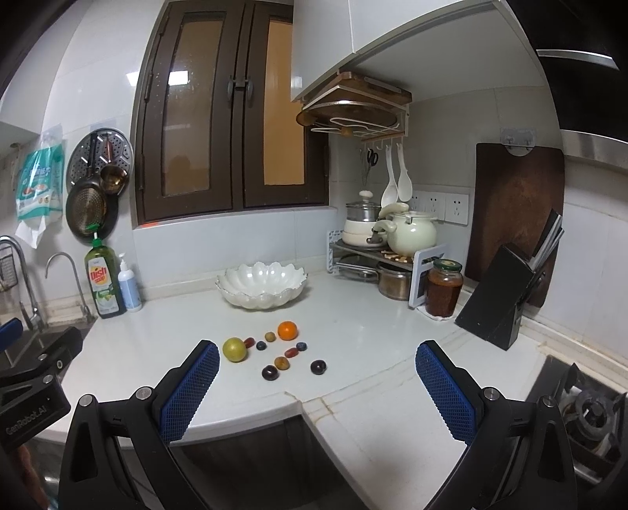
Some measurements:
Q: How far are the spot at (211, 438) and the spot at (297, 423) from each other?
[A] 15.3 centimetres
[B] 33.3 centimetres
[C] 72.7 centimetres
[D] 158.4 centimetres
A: A
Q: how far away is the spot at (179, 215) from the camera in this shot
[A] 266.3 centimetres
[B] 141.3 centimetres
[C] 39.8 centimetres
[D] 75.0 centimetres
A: D
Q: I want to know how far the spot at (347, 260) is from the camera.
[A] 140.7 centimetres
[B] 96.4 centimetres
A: B
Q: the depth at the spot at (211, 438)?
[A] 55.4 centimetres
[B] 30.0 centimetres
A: B
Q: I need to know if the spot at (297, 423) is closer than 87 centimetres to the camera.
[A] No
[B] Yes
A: B
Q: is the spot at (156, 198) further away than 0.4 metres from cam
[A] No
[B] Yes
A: B
